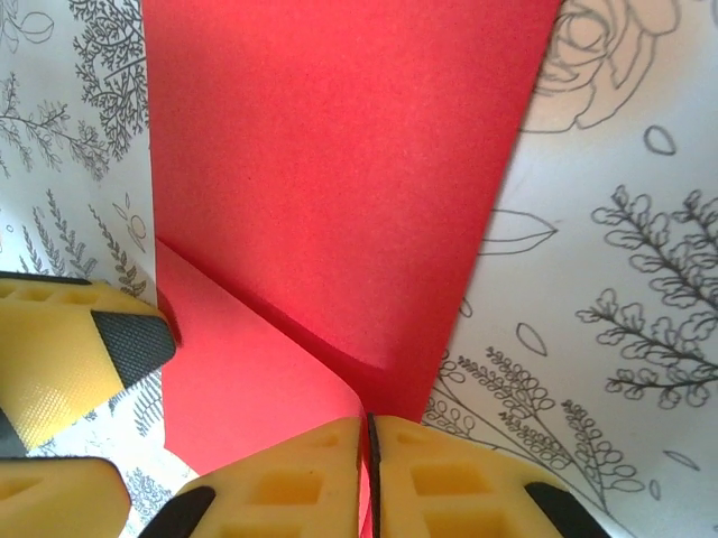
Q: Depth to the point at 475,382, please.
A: 3.4 inches
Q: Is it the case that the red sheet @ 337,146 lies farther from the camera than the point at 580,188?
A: yes
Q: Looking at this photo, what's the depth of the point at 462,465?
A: 2.7 inches
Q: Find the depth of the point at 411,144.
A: 3.1 inches
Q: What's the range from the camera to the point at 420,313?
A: 3.5 inches
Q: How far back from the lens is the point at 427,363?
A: 3.6 inches
